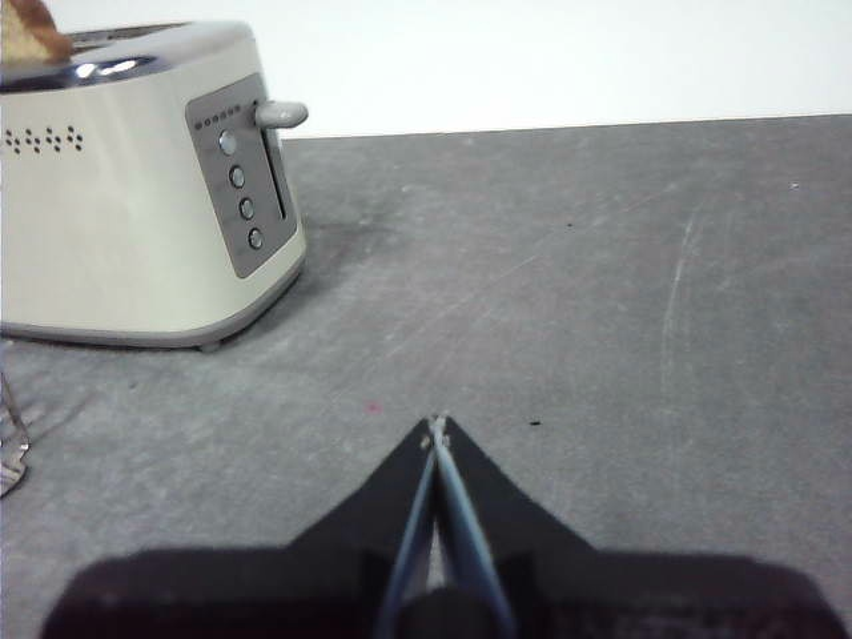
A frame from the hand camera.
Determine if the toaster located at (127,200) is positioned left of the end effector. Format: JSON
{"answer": true}
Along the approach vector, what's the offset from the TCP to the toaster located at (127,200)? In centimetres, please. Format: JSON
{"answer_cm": 22.7}
